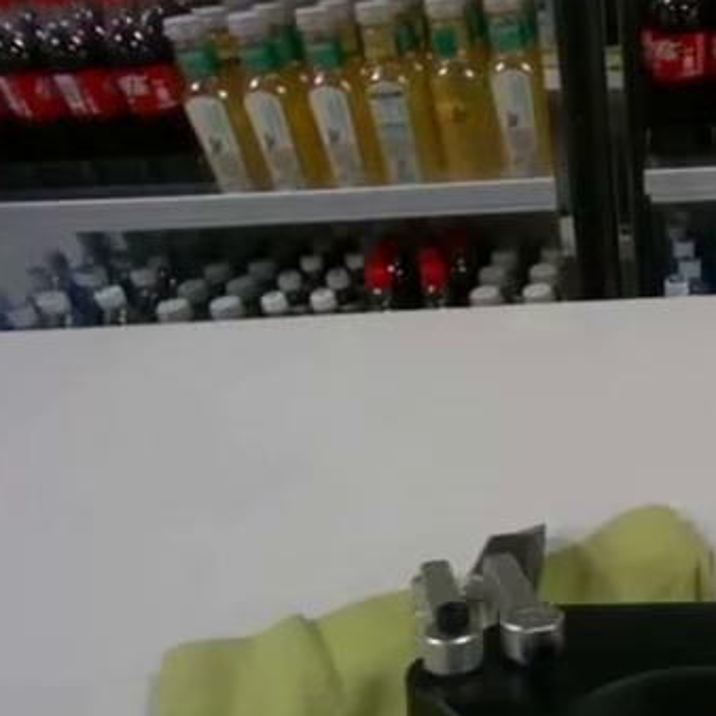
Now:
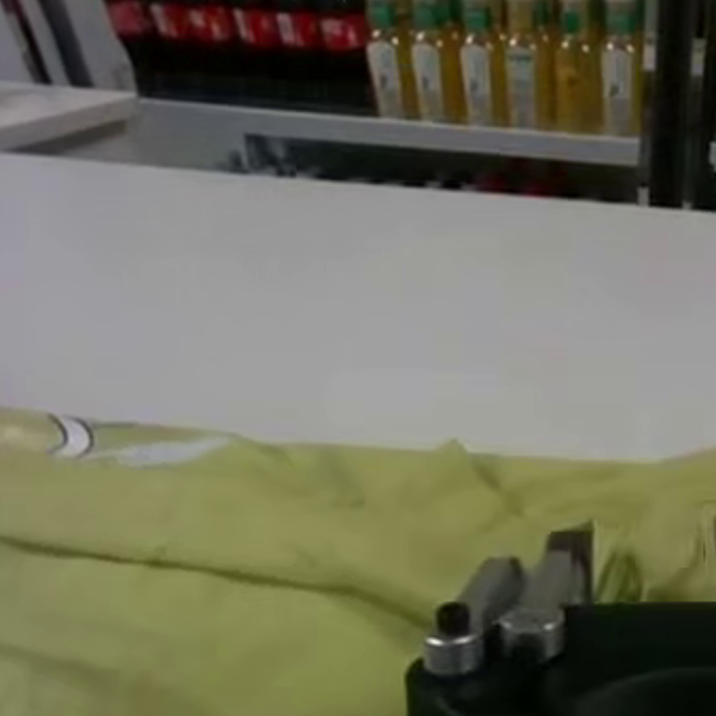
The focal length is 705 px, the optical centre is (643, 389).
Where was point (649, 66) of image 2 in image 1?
[553, 85]
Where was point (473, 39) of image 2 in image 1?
[323, 78]
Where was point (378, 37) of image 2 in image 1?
[198, 90]
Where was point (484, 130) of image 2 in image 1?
[357, 191]
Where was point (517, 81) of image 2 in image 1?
[389, 124]
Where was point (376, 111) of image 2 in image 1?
[214, 184]
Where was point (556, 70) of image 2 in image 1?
[436, 105]
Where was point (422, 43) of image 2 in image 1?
[258, 92]
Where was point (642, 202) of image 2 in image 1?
[563, 254]
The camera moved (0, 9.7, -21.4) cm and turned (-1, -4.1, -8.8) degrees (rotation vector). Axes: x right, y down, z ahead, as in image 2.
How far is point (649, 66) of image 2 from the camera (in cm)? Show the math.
Same point in image 1: (553, 85)
Lens distortion: small
Corrected for the turn = (553, 85) rotated by (1, 4.1, 8.8) degrees = (652, 65)
Parallax in x = 652 - 649 = 3 px, too small to triangulate
Depth: about 92.1 cm
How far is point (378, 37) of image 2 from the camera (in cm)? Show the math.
Same point in image 1: (198, 90)
Lens distortion: small
Corrected for the turn = (198, 90) rotated by (1, 4.1, 8.8) degrees = (312, 28)
Parallax in x = 312 - 378 = -66 px
Pixels from centre = 312 - 643 = -331 px
Depth = (focal length * move right - pixels from centre * move ahead) / parallax = (705 * 0 - (-331) * (-21.4)) / (-66) = (0 - 7083.4) / (-66) = -7083.4 / (-66) = 107.3 cm
